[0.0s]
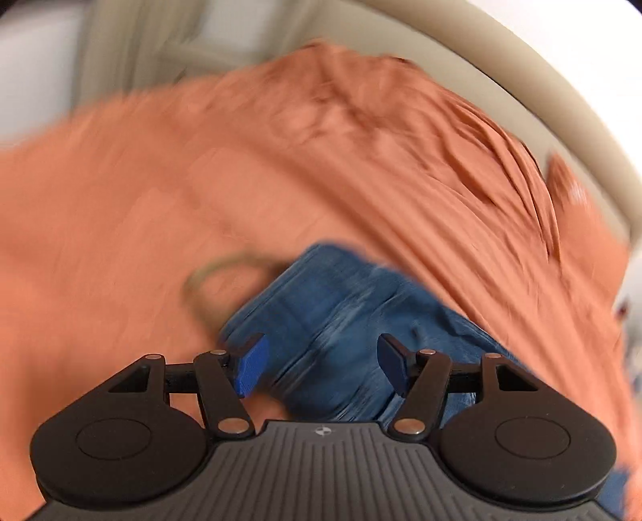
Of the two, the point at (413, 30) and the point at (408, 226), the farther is the point at (413, 30).
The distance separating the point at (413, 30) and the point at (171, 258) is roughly 44.7 inches.
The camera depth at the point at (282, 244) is 11.5 inches.
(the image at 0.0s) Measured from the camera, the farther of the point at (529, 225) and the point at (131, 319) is the point at (529, 225).
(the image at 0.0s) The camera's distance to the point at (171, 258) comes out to 8.9 inches.
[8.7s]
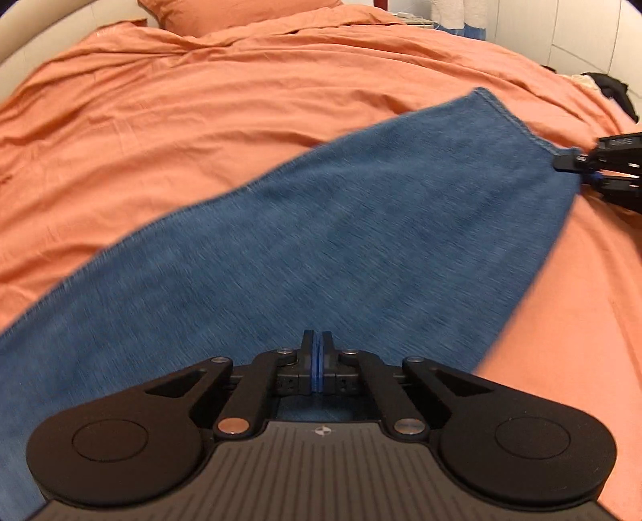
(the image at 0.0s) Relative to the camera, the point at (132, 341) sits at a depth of 6.7 inches.
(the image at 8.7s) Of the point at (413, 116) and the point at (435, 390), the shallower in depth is the point at (435, 390).
